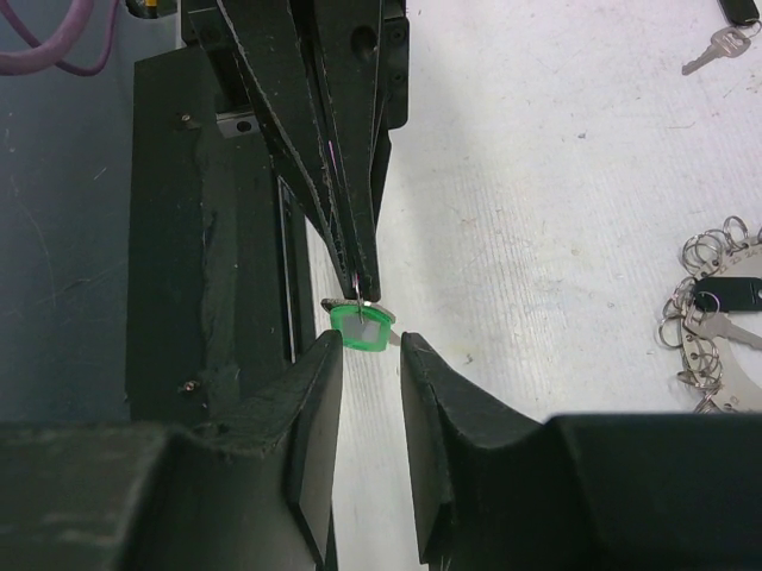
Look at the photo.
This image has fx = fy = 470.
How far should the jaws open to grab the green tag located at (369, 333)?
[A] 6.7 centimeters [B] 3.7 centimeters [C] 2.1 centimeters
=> [C] 2.1 centimeters
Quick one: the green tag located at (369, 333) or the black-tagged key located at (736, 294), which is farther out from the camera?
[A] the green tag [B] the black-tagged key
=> [B] the black-tagged key
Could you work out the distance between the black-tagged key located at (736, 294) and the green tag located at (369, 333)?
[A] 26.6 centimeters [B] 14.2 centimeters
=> [A] 26.6 centimeters
